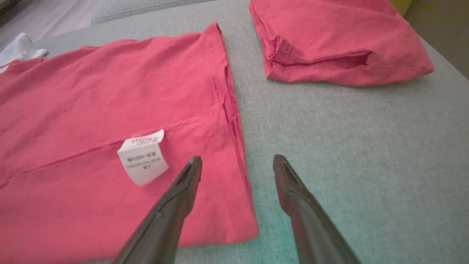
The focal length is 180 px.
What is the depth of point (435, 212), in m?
0.111
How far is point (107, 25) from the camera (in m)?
0.291
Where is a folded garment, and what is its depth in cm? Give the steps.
Pixel: (337, 40)
Edges: (261, 43), (421, 43)
Size in the image = 421 - 261 = 160 px
Actual size: about 15.2 cm
Depth = focal length * actual size / size in the image = 180 * 15.2 / 160 = 17.1 cm
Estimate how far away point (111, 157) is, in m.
0.144
